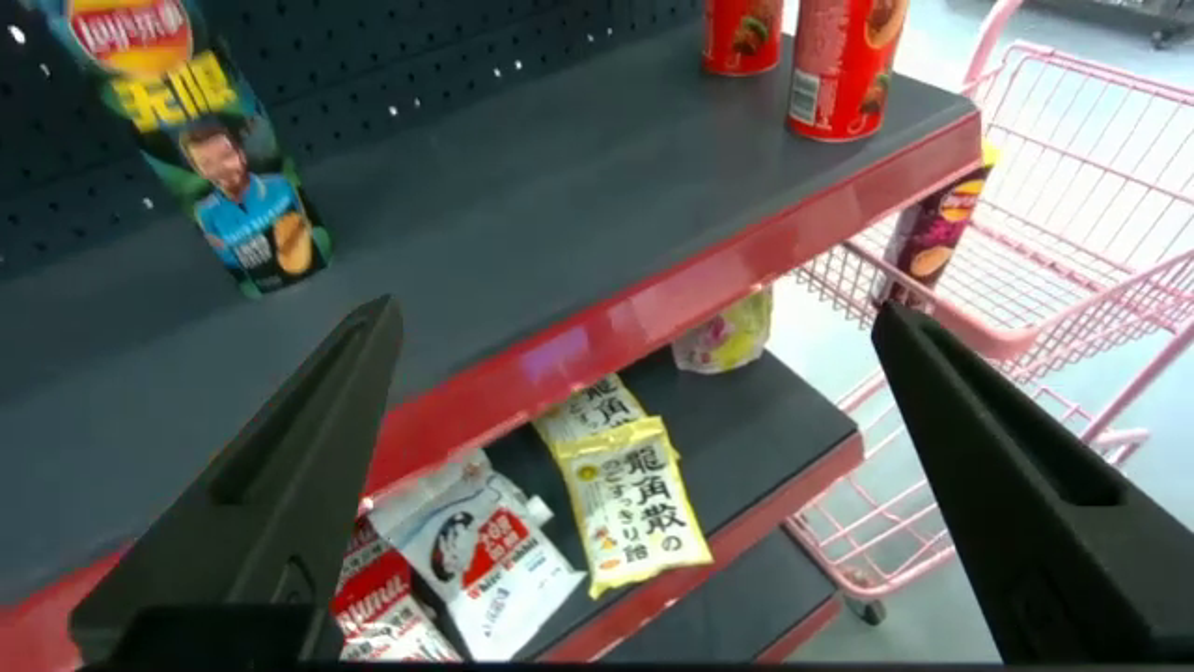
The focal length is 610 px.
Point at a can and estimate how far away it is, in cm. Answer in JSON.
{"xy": [847, 28], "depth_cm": 37.1}
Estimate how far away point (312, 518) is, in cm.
8.6
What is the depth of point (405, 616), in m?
0.59
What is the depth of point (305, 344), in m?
0.34
